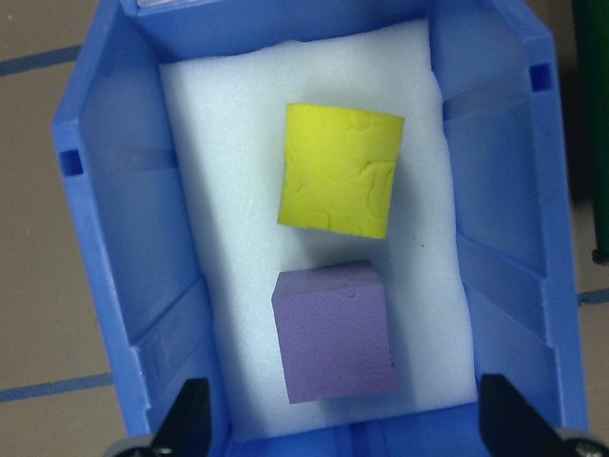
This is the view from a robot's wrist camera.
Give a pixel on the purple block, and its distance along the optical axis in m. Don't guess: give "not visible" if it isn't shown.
(334,331), 0.236 meters
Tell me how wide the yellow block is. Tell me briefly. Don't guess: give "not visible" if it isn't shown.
0.056 meters wide.
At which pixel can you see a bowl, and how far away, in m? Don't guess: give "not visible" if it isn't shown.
not visible
